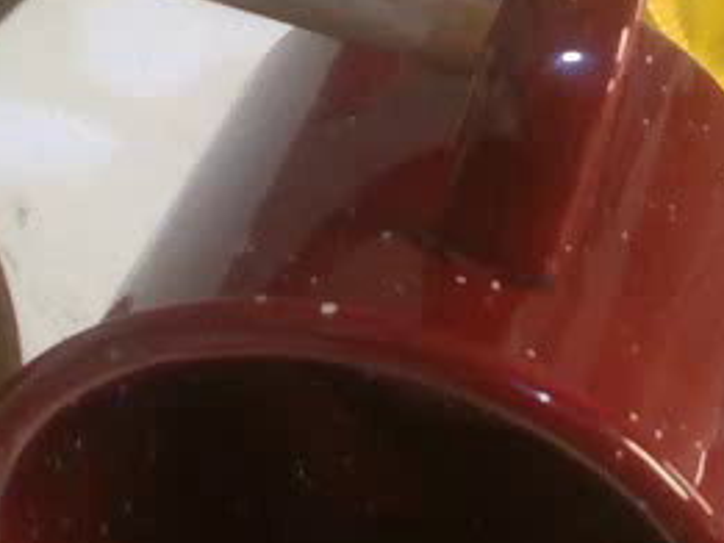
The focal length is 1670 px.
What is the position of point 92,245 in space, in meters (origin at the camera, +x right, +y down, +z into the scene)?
(-0.055, -0.005, 0.348)

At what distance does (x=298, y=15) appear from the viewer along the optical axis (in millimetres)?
193

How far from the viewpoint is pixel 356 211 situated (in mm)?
167

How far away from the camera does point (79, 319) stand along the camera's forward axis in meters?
0.336

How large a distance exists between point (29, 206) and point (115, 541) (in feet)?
0.470

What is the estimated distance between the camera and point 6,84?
13.91 inches

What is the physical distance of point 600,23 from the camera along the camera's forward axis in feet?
0.510

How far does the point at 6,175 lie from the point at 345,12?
0.545 feet

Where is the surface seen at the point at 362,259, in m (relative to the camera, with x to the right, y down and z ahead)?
(0.000, -0.001, 0.160)

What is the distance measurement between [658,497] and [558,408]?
13mm

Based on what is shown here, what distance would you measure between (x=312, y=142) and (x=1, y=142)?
0.177 metres

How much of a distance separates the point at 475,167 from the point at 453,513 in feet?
0.280

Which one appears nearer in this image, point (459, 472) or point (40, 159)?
point (459, 472)

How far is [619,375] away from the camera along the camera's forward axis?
0.511 feet

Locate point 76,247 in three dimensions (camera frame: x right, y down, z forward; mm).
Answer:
(-58, -5, 344)

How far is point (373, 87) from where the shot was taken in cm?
18.8

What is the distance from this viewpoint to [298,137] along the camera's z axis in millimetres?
184

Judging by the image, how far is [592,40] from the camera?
15.5 centimetres

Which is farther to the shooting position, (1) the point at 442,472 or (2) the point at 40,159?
(2) the point at 40,159

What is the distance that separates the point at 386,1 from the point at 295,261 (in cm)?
4.2
